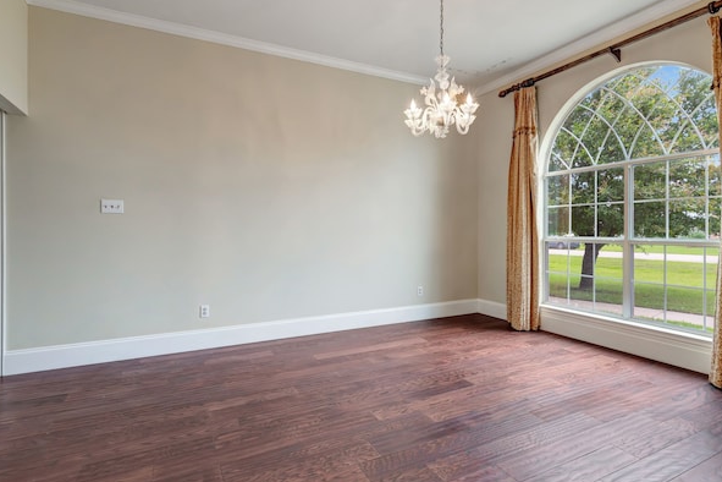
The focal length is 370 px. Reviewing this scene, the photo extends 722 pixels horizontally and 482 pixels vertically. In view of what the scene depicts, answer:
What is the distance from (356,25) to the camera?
11.8 ft

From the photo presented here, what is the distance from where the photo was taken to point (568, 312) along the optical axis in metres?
4.23

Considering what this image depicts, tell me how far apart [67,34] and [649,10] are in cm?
513

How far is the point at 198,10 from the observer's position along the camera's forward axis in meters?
3.33

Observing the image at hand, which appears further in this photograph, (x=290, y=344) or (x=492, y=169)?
(x=492, y=169)

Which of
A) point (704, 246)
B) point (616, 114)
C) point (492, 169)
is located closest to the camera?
point (704, 246)

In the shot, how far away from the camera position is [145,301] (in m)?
3.55

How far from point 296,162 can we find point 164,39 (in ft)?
5.52

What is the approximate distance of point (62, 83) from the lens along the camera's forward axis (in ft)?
10.6

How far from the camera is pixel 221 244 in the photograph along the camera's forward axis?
385 cm

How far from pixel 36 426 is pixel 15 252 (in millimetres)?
1593

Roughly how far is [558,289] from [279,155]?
143 inches

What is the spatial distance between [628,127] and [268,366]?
13.8 feet

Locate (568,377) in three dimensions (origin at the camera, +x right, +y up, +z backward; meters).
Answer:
(1.72, -1.13, -3.09)

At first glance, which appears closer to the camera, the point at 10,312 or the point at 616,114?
the point at 10,312

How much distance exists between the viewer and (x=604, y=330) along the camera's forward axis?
12.7 ft

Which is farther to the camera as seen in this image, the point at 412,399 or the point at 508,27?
the point at 508,27

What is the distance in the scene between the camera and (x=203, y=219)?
3760mm

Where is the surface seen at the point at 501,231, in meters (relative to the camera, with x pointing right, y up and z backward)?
(1.90, 0.12, -5.05)

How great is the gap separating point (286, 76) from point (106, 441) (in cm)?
363

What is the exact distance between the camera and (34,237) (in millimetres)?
3176

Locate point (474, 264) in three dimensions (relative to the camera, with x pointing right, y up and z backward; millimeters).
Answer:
(1648, -347, -5410)

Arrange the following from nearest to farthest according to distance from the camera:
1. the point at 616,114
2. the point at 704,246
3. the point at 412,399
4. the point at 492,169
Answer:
1. the point at 412,399
2. the point at 704,246
3. the point at 616,114
4. the point at 492,169
